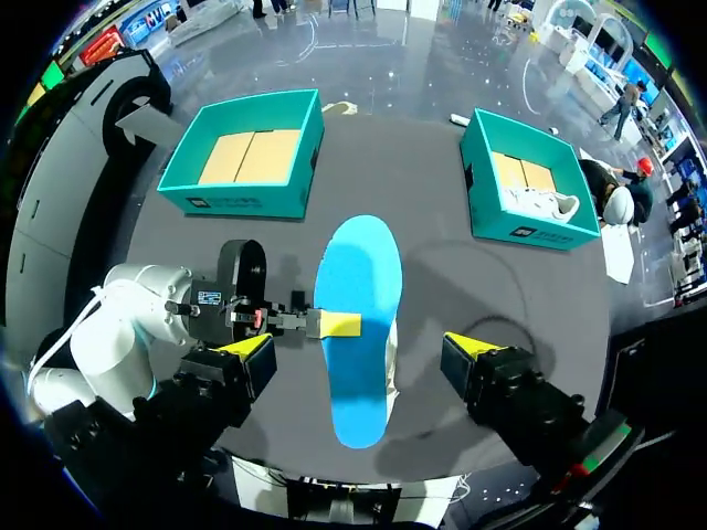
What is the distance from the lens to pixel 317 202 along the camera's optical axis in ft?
1.743

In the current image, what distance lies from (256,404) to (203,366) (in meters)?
0.479

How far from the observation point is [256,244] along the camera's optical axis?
0.774 feet

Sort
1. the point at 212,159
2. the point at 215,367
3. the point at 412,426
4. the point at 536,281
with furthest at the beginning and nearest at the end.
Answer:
the point at 212,159
the point at 536,281
the point at 412,426
the point at 215,367

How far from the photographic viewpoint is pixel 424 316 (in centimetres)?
45.8

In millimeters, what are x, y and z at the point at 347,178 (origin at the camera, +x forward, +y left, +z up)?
(549, 27, 185)

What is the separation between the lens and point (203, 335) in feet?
0.605

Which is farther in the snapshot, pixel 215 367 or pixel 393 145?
pixel 393 145

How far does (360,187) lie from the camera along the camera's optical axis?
542 mm

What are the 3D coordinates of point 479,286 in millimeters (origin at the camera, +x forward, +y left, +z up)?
(473, -273, -73)

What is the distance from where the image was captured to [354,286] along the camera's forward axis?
0.231 metres

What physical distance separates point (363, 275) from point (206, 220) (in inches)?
20.22

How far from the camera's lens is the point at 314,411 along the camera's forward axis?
0.400 meters

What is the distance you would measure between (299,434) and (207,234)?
0.528m

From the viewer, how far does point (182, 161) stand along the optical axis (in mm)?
466

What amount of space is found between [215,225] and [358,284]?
476 millimetres

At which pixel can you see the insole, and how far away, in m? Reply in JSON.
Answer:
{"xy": [361, 265], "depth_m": 0.240}

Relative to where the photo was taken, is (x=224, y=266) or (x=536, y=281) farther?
(x=536, y=281)
